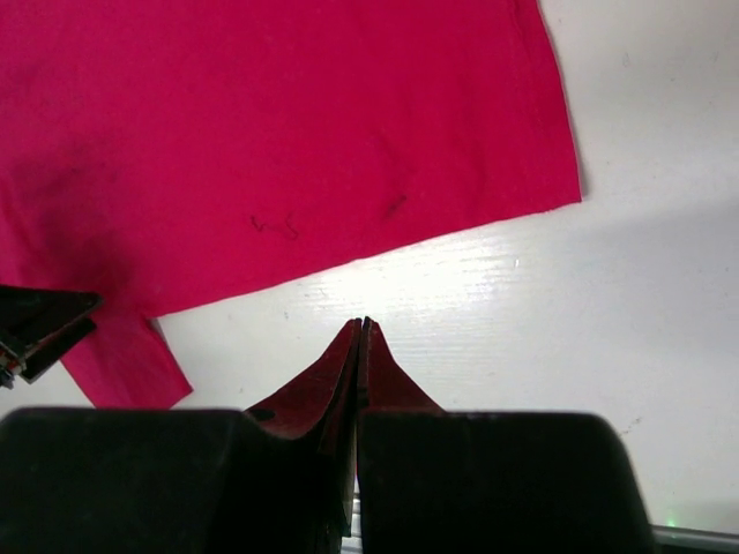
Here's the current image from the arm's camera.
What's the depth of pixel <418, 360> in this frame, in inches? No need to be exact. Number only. 13
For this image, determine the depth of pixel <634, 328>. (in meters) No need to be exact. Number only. 0.27
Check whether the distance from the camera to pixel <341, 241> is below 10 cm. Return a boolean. false
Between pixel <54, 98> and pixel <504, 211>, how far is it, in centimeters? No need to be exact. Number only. 40
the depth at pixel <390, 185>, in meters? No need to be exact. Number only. 0.30
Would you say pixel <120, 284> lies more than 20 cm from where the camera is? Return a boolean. true
